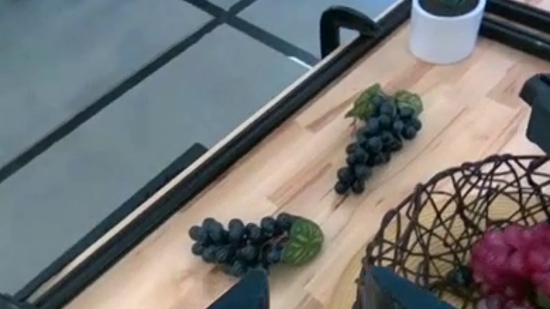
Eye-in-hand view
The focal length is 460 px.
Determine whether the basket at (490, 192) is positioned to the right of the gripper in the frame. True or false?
true
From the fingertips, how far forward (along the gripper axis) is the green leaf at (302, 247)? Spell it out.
thirty-four centimetres
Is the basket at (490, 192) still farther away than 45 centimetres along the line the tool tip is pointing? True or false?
false
